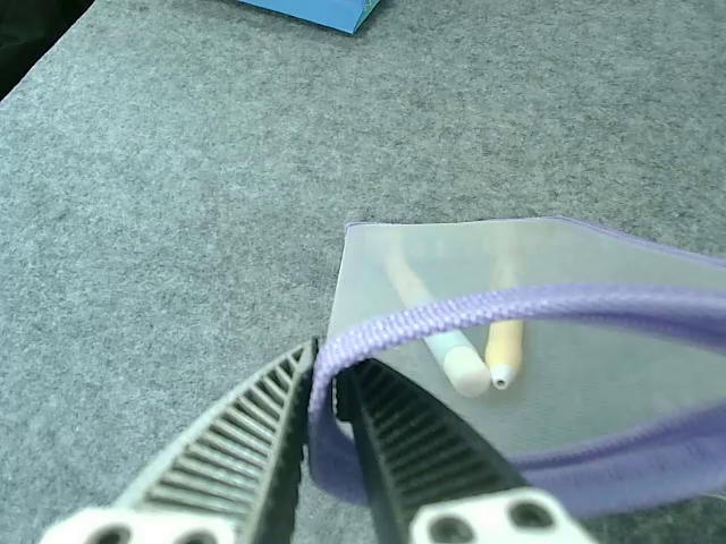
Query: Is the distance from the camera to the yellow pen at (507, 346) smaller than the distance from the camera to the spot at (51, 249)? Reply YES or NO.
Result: YES
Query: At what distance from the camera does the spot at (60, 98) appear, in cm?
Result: ~40.2 centimetres
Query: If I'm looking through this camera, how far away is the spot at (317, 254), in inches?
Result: ~12.3 inches
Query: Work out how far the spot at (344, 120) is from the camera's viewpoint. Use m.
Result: ~0.356 metres
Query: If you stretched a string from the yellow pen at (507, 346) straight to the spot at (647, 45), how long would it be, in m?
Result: ~0.252 metres
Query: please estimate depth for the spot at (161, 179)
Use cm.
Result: ~35.2 centimetres
